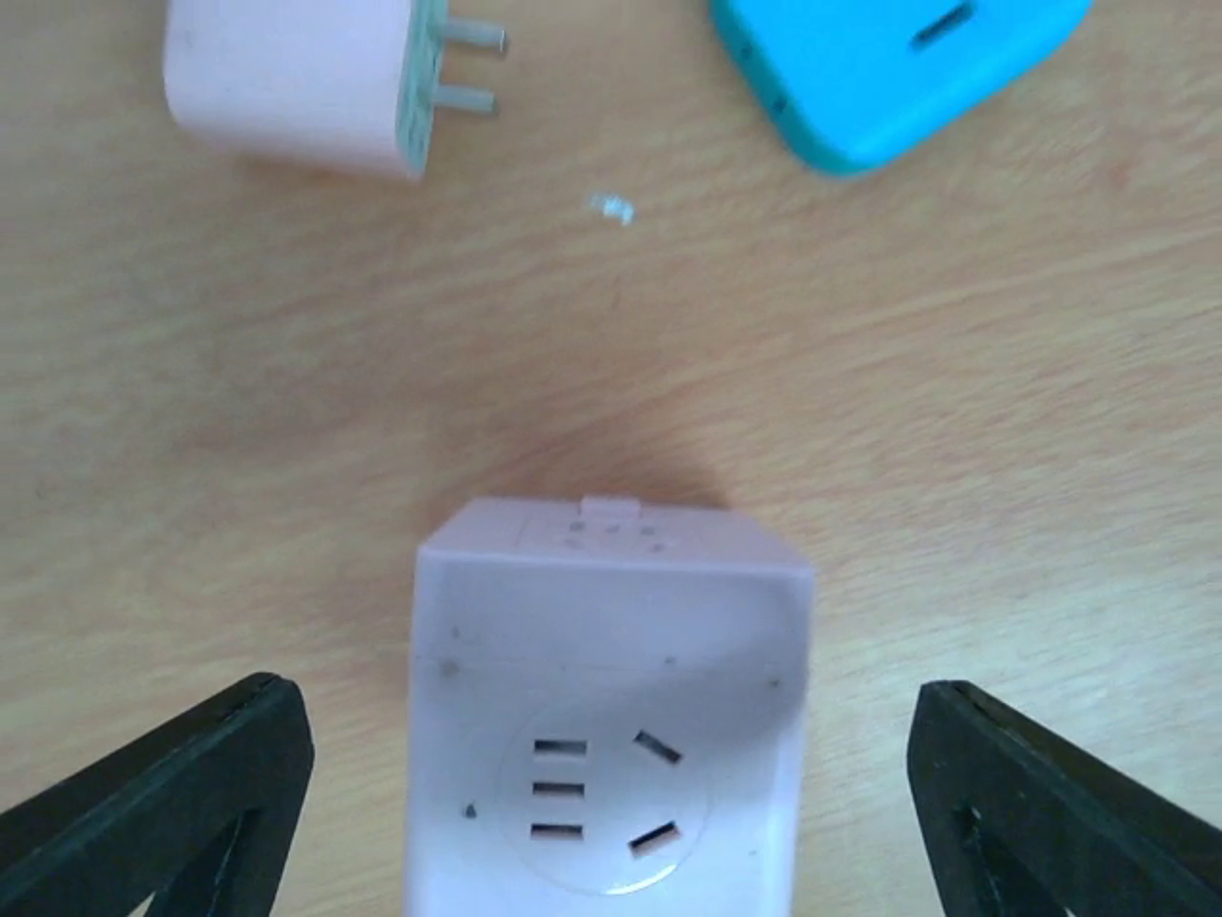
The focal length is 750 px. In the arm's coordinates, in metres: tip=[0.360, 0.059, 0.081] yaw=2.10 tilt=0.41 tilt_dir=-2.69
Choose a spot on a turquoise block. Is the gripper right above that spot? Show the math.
Turquoise block: at (900, 67)
Going straight down, the gripper lands at: (608, 693)
Gap right in the picture ≈ 0.058 m
Gap up in the picture ≈ 0.106 m
Picture right, in the arm's axes = (cos(yaw), sin(yaw)) = (cos(2.10), sin(2.10)) = (-0.505, 0.863)
Picture up, in the arm's axes = (-sin(yaw), cos(yaw)) = (-0.863, -0.505)
Move = gap right × picture right + gap up × picture up = 0.058 × (-0.505, 0.863) + 0.106 × (-0.863, -0.505) = (-0.121, -0.003) m
Goal = tip + move = (0.360, 0.059) + (-0.121, -0.003) = (0.239, 0.056) m
Length of the move = √((-0.121)² + (-0.003)²) = 0.121 m
Lined up (within 0.02 m)? 0.121 ≥ 0.02, so no
